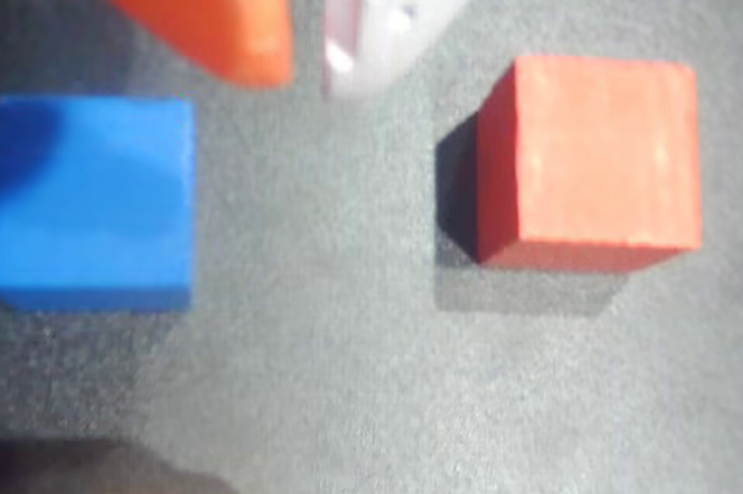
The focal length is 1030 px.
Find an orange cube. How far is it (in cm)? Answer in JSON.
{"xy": [586, 140], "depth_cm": 16.7}
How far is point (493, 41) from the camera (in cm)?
20.4
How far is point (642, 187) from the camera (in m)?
0.165
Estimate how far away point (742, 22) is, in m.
0.208
